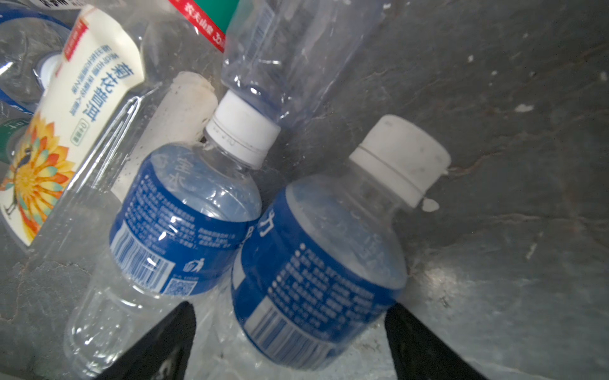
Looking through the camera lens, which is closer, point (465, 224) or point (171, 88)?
point (465, 224)

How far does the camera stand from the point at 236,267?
0.088 meters

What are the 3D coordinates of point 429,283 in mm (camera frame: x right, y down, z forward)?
(74, 47, 114)

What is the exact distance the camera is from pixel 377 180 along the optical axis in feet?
0.246

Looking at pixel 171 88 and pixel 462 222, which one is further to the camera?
pixel 171 88

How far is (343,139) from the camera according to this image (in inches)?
4.82

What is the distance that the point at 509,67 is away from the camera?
9.7 cm

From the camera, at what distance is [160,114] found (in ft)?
0.536

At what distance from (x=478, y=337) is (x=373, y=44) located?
0.152 m

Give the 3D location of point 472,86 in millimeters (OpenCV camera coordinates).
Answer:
(87, -46, 102)

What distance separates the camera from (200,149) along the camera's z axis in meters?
0.098

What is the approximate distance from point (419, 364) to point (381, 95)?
0.375 ft

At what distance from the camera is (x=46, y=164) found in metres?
0.104

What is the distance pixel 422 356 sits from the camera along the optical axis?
0.075 metres

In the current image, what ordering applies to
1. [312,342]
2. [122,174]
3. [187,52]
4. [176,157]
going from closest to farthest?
[312,342]
[176,157]
[187,52]
[122,174]

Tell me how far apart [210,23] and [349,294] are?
12.4 cm

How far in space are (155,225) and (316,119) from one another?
0.096m
